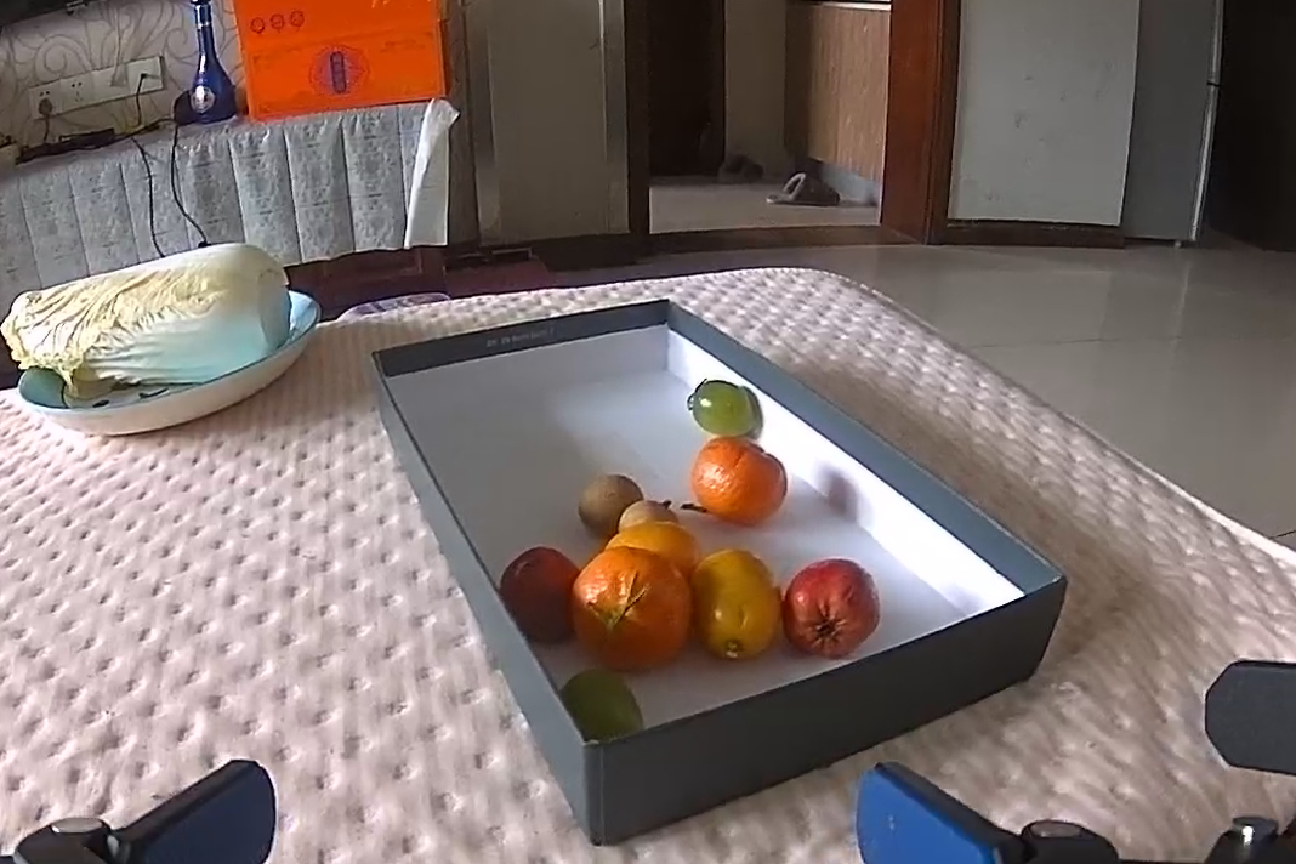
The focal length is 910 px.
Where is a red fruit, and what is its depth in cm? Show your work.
Location: (829, 612)
Edge pixels: (783, 609), (879, 609)
Size in pixels = 879 - 783 = 96 px
Physical size: about 3.2 cm
Distance from the camera = focal length * physical size / size in pixels = 910 * 3.2 / 96 = 30.3 cm
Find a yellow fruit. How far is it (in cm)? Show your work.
Location: (735, 601)
Edge pixels: (735, 550), (738, 659)
Size in pixels = sqrt((738 - 735)^2 + (659 - 550)^2) = 109 px
Physical size: about 3.6 cm
Distance from the camera = focal length * physical size / size in pixels = 910 * 3.6 / 109 = 30.1 cm
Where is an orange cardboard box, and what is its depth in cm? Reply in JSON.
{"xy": [337, 15], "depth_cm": 146.8}
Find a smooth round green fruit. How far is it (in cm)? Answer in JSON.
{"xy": [722, 409], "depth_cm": 43.0}
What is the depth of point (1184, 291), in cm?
232.5
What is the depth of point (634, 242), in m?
2.276
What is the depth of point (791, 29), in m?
3.069
